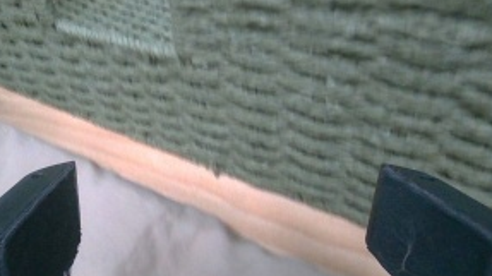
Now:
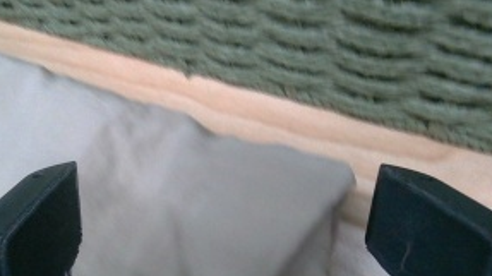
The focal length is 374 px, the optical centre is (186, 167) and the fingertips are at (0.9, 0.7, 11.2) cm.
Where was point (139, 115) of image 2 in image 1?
[176, 215]
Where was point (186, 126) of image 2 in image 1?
[215, 227]
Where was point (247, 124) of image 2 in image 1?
[268, 225]
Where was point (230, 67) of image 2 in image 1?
[255, 172]
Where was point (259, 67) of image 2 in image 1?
[282, 168]
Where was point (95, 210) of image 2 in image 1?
out of view
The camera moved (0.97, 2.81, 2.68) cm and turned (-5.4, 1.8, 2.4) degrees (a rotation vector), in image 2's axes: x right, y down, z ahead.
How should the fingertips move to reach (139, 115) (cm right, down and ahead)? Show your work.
Same point in image 1: (176, 215)
Lens distortion: small
Corrected for the turn = (176, 215) rotated by (5.4, -1.8, -2.4) degrees = (166, 180)
Shift in y = 180 - 115 = 65 px
Pixels from centre = 180 - 167 = 13 px
Depth = (focal length * move down - pixels from centre * move ahead) / shift = (374 * 2.81 - 13 * 2.68) / 65 = (1050.94 - 34.84) / 65 = 1016.1 / 65 = 15.6 cm
Right of the camera = (x - centre x) * depth / focal length = (139 - 186) * 15.6 / 374 = -2.0 cm
Down from the camera = (y - centre y) * depth / focal length = (115 - 167) * 15.6 / 374 = -2.2 cm
Offset = (right, down, depth) - fingertips = (-2.0, -2.2, 15.6) - (0.9, 0.7, 11.2) = (-2.9, -2.9, 4.4) cm
If I closed now, would that point be between the fingertips? no
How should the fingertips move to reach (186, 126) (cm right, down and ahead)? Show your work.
Same point in image 1: (215, 227)
Lens distortion: small
Corrected for the turn = (215, 227) rotated by (5.4, -1.8, -2.4) degrees = (205, 190)
Shift in y = 190 - 126 = 64 px
Pixels from centre = 190 - 167 = 23 px
Depth = (focal length * move down - pixels from centre * move ahead) / shift = (374 * 2.81 - 23 * 2.68) / 64 = (1050.94 - 61.64) / 64 = 989.3 / 64 = 15.5 cm
Right of the camera = (x - centre x) * depth / focal length = (186 - 186) * 15.5 / 374 = 0.0 cm
Down from the camera = (y - centre y) * depth / focal length = (126 - 167) * 15.5 / 374 = -1.7 cm
Offset = (right, down, depth) - fingertips = (0.0, -1.7, 15.5) - (0.9, 0.7, 11.2) = (-0.9, -2.4, 4.3) cm
If I closed now, would that point be between the fingertips? no
